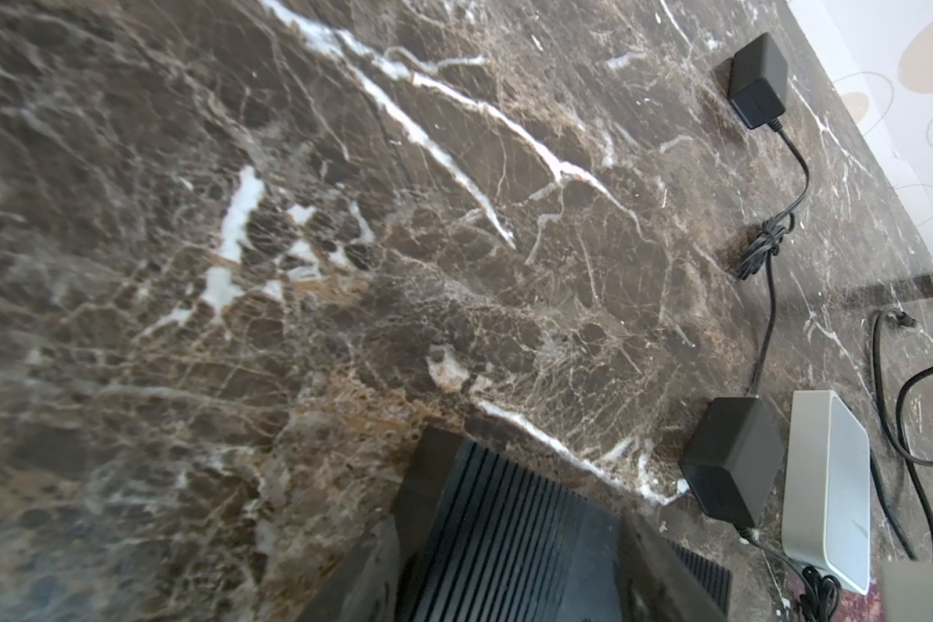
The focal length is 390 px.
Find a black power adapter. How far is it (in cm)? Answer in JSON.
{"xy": [733, 457], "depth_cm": 18.1}
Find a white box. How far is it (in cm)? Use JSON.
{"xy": [826, 481], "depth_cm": 23.7}
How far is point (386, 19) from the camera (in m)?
0.142
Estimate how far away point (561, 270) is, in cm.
17.1
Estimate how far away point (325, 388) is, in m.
0.113
